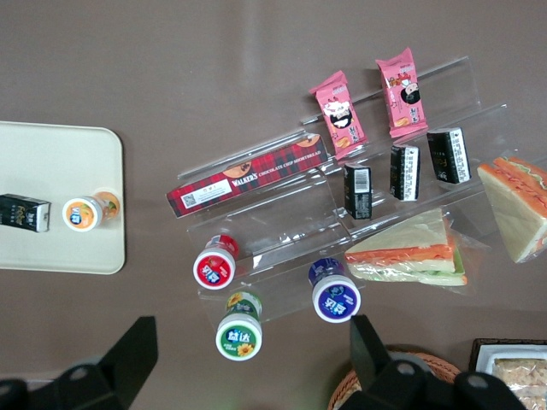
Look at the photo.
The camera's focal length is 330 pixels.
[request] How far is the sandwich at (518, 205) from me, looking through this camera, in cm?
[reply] 37.7 cm.
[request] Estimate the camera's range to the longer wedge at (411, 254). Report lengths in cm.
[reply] 37.9 cm.
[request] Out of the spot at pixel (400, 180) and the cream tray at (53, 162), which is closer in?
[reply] The spot at pixel (400, 180).
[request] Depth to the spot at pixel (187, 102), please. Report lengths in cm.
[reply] 55.6 cm.
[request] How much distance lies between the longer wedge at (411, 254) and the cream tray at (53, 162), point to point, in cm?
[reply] 59.3 cm.
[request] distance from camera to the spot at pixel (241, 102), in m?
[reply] 0.557 m.
